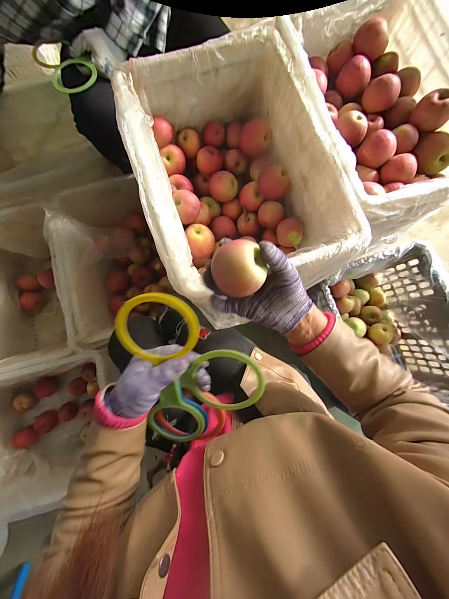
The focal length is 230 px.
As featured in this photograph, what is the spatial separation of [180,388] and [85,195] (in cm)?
70.2

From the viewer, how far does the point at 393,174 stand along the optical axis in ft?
1.599

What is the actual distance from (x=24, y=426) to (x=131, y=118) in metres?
1.024

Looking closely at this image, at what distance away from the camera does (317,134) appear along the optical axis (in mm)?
422

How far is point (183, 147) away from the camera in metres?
0.577

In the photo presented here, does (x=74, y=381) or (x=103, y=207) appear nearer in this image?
(x=103, y=207)

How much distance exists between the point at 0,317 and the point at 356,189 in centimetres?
104.7

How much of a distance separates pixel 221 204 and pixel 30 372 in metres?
0.701

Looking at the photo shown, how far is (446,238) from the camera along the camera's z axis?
1238 mm

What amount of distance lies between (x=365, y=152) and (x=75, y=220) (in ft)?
2.590

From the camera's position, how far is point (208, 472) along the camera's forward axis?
0.711 ft

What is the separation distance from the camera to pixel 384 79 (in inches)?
19.54

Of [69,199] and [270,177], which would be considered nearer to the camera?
[270,177]

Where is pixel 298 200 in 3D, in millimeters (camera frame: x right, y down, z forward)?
(176, -235, 536)

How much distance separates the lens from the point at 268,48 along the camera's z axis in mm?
461

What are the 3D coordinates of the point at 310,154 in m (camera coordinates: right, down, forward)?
(0.171, -0.289, 0.451)

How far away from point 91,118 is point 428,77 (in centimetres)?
80.4

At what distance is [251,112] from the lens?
59.9 centimetres

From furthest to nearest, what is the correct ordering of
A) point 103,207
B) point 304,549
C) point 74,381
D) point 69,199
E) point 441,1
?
point 441,1 > point 74,381 > point 103,207 > point 69,199 > point 304,549

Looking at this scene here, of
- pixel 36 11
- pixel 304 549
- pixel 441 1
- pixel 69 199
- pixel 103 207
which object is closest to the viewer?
pixel 304 549

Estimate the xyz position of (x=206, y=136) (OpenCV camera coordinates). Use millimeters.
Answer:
(-47, -418, 583)

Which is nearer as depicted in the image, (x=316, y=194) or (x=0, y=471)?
(x=316, y=194)

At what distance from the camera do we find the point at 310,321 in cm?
30.1
